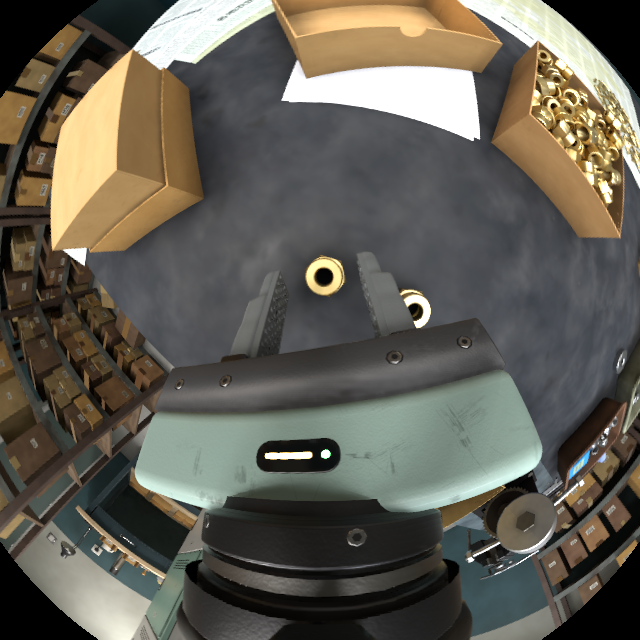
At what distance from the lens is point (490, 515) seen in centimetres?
18.8

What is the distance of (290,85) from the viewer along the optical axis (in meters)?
0.135

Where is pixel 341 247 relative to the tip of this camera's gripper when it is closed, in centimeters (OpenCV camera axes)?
(1.5, -2.5, 2.0)

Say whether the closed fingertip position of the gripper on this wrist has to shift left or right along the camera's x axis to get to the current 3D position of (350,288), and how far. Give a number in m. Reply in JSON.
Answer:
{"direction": "right", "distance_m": 0.023}

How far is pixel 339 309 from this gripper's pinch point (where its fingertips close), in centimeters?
4.1

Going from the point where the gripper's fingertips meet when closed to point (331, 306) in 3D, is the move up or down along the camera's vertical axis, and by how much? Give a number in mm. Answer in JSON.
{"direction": "down", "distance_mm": 19}

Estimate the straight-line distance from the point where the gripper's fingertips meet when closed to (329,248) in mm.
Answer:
33

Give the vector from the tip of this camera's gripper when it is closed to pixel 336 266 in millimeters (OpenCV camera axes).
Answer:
(10, -6, 1)

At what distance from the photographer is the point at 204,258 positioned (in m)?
0.183

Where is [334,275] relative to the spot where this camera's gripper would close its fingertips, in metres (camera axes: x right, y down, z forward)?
(0.009, 0.000, 0.003)

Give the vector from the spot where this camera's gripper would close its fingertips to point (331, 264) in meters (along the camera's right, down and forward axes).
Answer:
(0.007, -0.007, 0.001)

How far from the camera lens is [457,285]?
0.166 metres

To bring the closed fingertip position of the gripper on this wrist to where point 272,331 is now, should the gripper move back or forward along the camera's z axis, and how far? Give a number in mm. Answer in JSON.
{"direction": "back", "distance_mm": 35}

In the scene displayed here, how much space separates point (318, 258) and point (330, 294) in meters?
0.027

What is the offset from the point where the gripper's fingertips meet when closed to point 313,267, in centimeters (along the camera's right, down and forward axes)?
(-0.5, -0.5, 0.3)

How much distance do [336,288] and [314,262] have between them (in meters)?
0.023

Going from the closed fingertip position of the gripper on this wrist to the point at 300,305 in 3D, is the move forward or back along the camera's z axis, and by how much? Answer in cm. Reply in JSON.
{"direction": "forward", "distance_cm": 3.5}

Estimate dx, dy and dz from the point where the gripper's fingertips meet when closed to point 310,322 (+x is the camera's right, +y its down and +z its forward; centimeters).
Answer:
(-0.8, 3.1, 3.7)

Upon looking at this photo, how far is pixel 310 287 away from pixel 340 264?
28mm

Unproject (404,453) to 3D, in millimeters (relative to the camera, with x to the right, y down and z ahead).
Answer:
(17, 27, 39)
